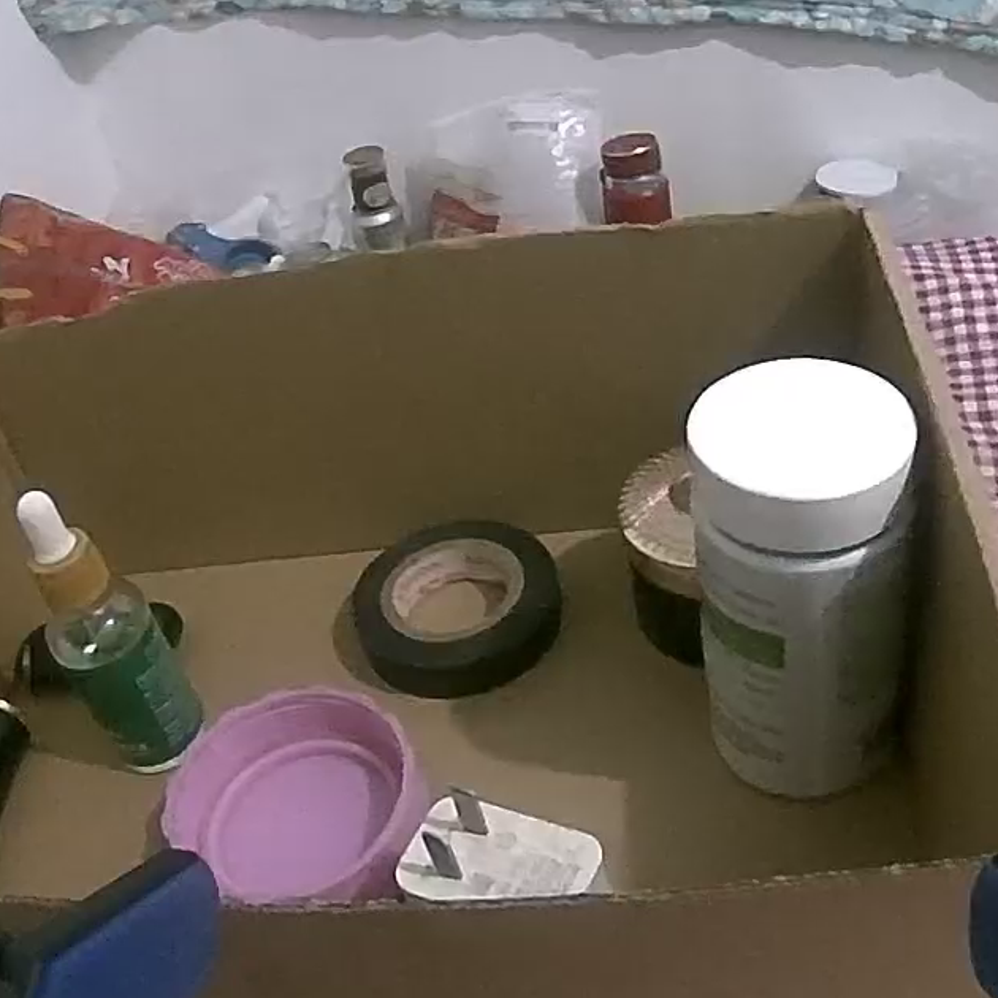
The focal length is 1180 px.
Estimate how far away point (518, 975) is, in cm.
19.5
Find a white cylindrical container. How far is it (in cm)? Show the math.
Location: (799, 449)
Edge pixels: (699, 578), (906, 578)
Apparent size = 906 - 699 = 207 px
Physical size ≈ 4.7 cm
Distance = focal length · physical size / apparent size = 1180 · 4.7 / 207 = 26.8 cm
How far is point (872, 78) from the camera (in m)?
1.35
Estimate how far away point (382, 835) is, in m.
0.30
